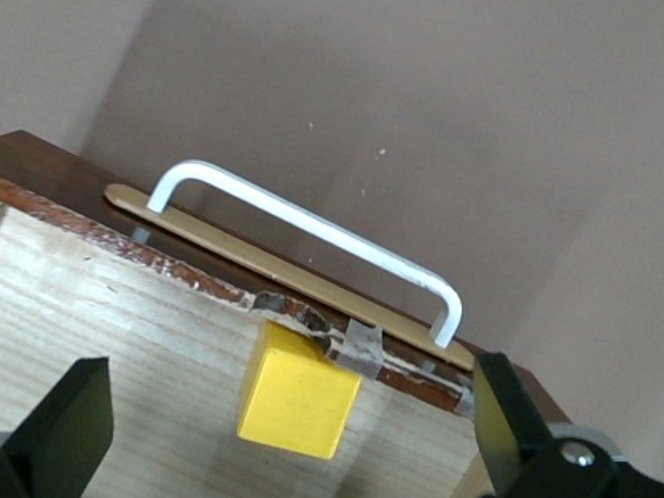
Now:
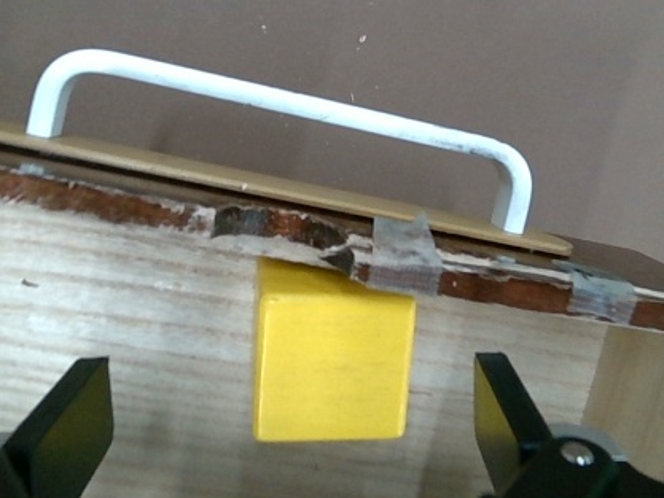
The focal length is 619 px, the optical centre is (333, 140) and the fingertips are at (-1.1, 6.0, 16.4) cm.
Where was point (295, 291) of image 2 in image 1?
[287, 350]
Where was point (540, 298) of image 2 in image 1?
[439, 399]
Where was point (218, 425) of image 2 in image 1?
[209, 416]
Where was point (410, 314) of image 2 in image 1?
[356, 384]
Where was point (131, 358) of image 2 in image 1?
[163, 356]
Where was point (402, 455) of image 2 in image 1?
[327, 470]
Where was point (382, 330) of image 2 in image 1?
[336, 389]
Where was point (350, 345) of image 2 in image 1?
[313, 393]
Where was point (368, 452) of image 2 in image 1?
[305, 462]
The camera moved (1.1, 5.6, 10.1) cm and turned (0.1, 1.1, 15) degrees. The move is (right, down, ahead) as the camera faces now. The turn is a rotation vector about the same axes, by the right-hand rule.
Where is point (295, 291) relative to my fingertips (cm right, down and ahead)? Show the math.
Same point in image 1: (287, 350)
Lens distortion: small
With the camera's turn undone = (287, 350) rotated by (-0.1, -1.1, -15) degrees = (331, 358)
Parallax in y = 358 - 291 = 67 px
Pixels from centre = 358 - 140 = 218 px
Depth = (focal length * move down - pixels from centre * move ahead) / parallax = (619 * 5.6 - 218 * 10.1) / 67 = (3466.4 - 2201.8) / 67 = 1264.6 / 67 = 18.9 cm
Right of the camera = (x - centre x) * depth / focal length = (295 - 333) * 18.9 / 619 = -1.2 cm
Down from the camera = (y - centre y) * depth / focal length = (291 - 140) * 18.9 / 619 = 4.6 cm
From the fingertips = (right, down, depth) - fingertips = (-1.2, 4.6, 18.9) - (-1.1, 6.0, 16.4) = (-0.1, -1.4, 2.5) cm
Is that point where the fingertips would close? no
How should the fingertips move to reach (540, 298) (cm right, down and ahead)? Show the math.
Same point in image 1: (439, 399)
Lens distortion: small
With the camera's turn undone = (439, 399) rotated by (-0.1, -1.1, -15) degrees = (490, 365)
Parallax in y = 365 - 298 = 67 px
Pixels from centre = 365 - 140 = 225 px
Depth = (focal length * move down - pixels from centre * move ahead) / parallax = (619 * 5.6 - 225 * 10.1) / 67 = (3466.4 - 2272.5) / 67 = 1193.9 / 67 = 17.8 cm
Right of the camera = (x - centre x) * depth / focal length = (540 - 333) * 17.8 / 619 = 6.0 cm
Down from the camera = (y - centre y) * depth / focal length = (298 - 140) * 17.8 / 619 = 4.5 cm
From the fingertips = (right, down, depth) - fingertips = (6.0, 4.5, 17.8) - (-1.1, 6.0, 16.4) = (7.1, -1.5, 1.4) cm
Is that point where the fingertips would close? no
